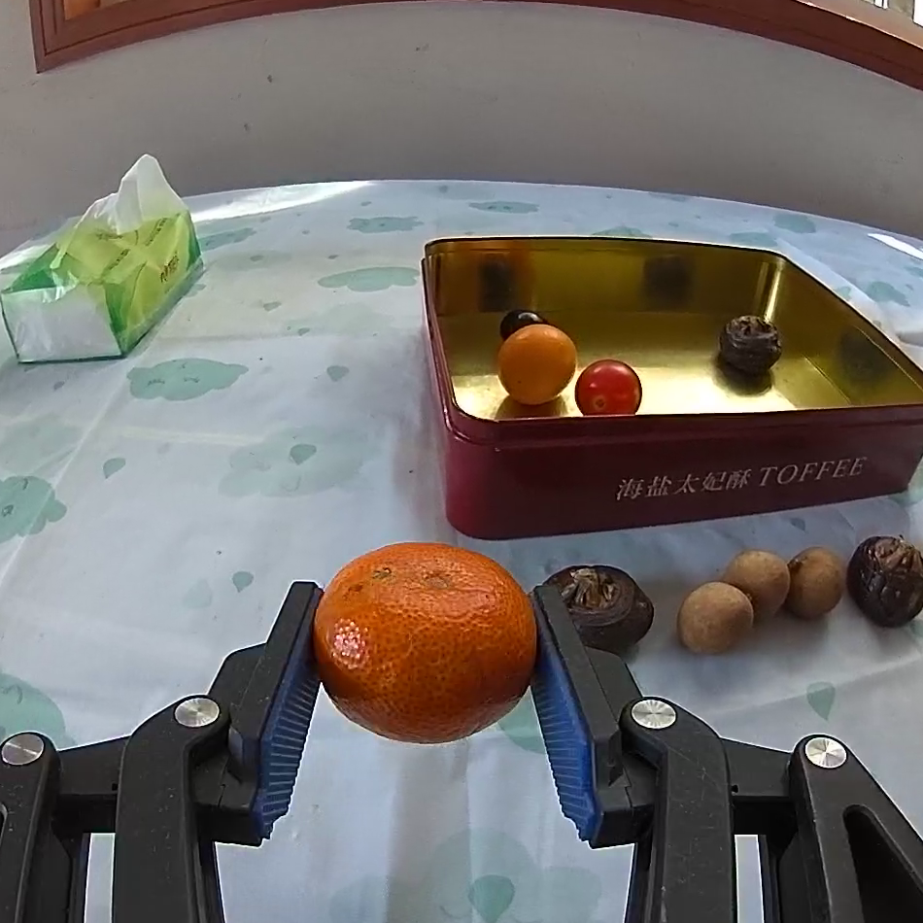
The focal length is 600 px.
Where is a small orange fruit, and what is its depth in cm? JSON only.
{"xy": [537, 364], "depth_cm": 26.0}
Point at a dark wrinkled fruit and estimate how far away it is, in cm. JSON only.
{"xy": [748, 345], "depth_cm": 28.9}
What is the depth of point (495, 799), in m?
0.138
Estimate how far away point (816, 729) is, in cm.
14.0
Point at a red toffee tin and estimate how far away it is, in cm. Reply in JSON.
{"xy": [673, 481], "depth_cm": 20.1}
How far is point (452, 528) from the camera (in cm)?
21.8
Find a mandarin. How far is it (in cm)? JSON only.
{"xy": [426, 641], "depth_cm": 9.3}
